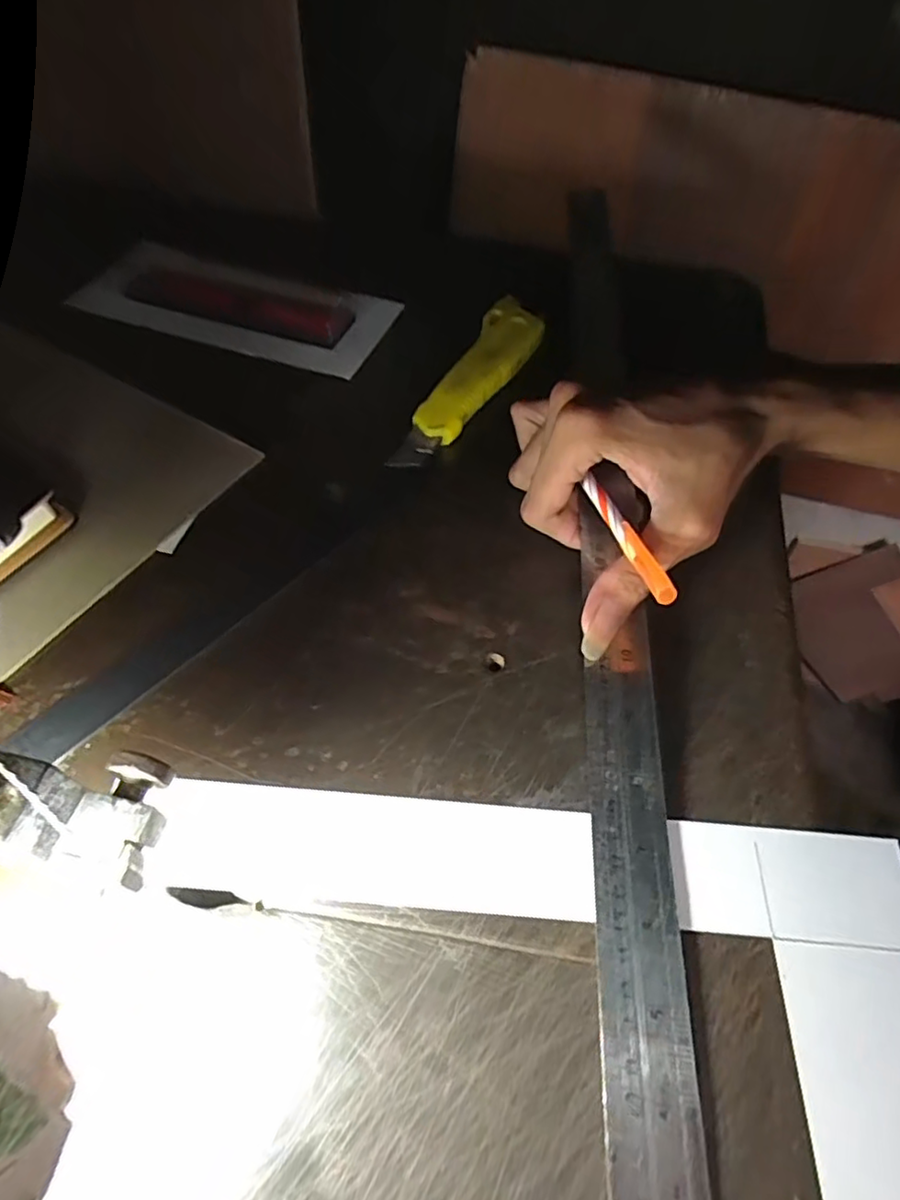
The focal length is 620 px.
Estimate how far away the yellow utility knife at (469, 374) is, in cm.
37.7
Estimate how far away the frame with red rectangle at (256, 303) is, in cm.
42.8
